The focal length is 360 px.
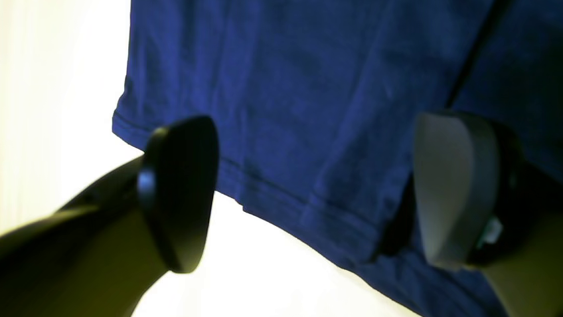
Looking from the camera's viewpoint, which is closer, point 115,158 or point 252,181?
point 252,181

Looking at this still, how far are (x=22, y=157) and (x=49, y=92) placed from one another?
10.9 centimetres

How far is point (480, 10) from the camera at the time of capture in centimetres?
13.3

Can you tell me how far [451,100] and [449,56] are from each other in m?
0.018

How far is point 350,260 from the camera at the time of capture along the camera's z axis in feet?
0.614

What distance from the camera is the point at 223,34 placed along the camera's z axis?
225mm

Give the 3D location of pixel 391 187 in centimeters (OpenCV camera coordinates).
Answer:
(5.0, 1.3, 16.0)

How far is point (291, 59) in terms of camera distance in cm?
19.7

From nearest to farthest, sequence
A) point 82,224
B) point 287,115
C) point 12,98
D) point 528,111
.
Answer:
point 82,224, point 528,111, point 287,115, point 12,98

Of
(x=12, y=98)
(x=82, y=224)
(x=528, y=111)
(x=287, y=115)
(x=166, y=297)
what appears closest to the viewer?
(x=82, y=224)

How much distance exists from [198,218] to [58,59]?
34.7cm

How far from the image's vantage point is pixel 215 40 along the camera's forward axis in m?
0.230

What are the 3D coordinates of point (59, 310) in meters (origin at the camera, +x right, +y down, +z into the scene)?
(-0.038, 0.026, 0.067)

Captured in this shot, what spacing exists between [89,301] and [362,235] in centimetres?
12.4

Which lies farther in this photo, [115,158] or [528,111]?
[115,158]

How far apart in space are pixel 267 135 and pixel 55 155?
28.6cm

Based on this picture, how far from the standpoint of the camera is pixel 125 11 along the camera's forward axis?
29.2 cm

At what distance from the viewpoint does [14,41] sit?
423 mm

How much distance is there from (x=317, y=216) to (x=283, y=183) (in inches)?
1.30

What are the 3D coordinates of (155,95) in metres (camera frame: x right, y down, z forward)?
(-0.089, -0.046, 0.272)

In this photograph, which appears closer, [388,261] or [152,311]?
[388,261]

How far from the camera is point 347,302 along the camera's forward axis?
0.200m

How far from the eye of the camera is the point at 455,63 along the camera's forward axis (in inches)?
5.56
